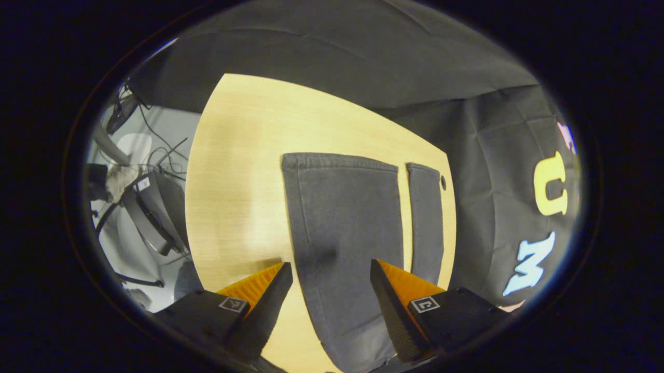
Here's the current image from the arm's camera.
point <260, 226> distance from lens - 6.5 inches
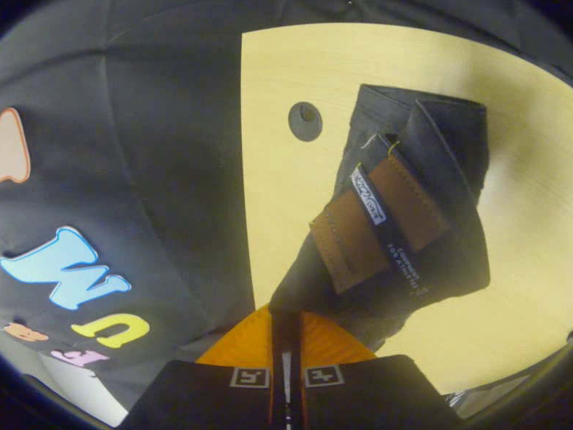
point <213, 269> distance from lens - 27.6 inches
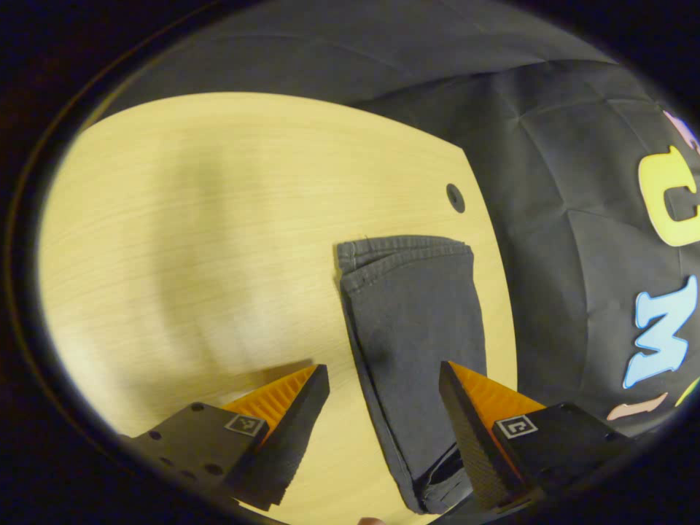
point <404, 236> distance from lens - 9.4 inches
